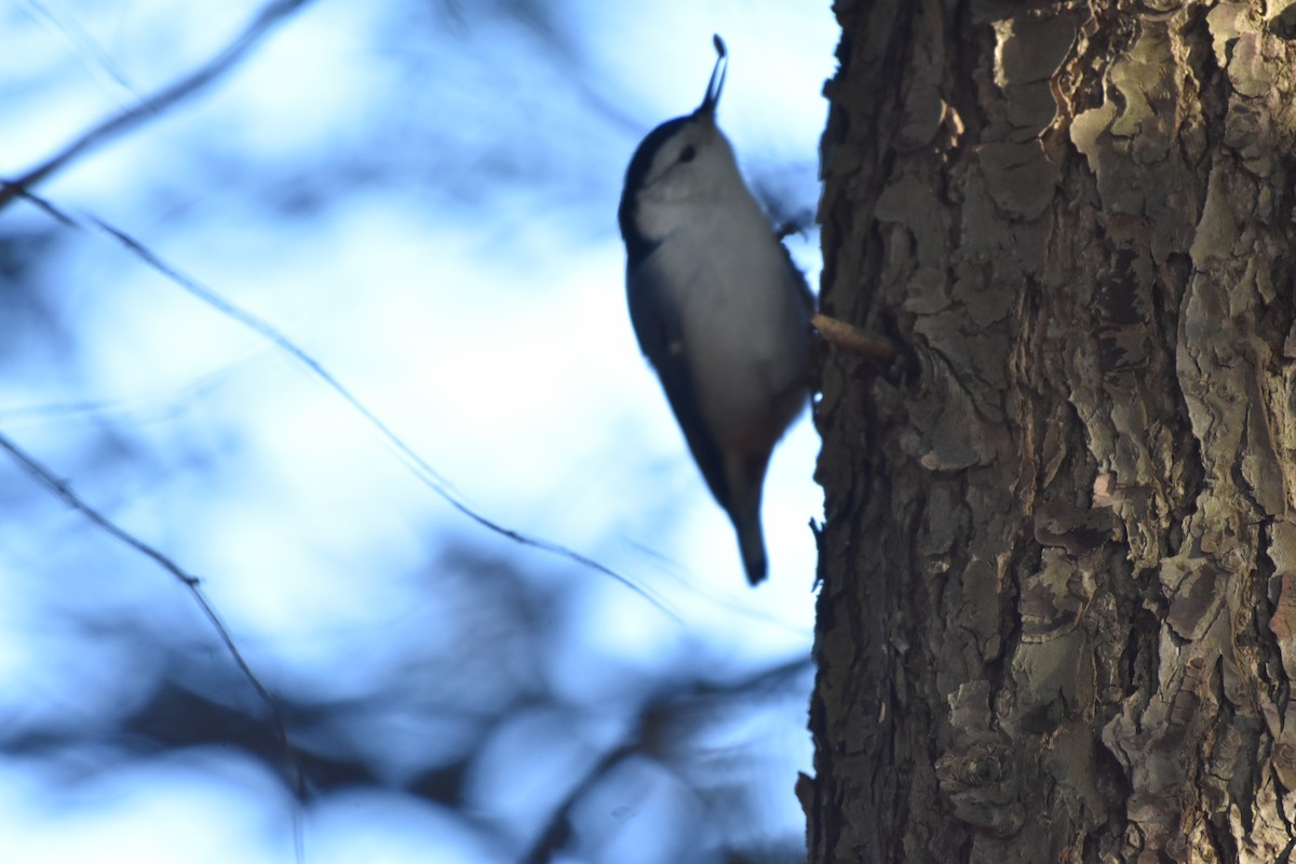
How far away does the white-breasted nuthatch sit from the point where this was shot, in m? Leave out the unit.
0.470
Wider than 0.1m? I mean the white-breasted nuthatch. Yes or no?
no
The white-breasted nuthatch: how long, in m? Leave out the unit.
0.135
